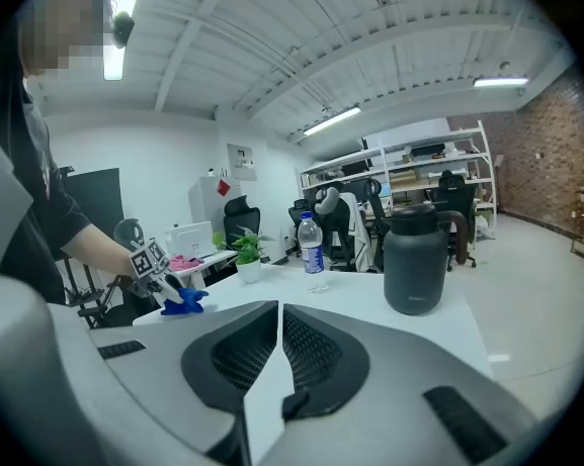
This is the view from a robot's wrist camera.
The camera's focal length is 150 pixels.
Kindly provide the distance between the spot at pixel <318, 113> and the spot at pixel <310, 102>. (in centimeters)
40.9 centimeters.
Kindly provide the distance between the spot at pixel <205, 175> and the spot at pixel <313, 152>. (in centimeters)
289.1 centimeters.
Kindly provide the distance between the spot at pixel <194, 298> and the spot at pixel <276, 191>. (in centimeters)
266.9 centimeters.
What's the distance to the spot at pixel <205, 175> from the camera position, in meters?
1.900 meters.
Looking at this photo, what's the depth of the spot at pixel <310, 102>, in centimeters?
217.0 centimeters.
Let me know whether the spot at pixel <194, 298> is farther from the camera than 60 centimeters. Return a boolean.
False
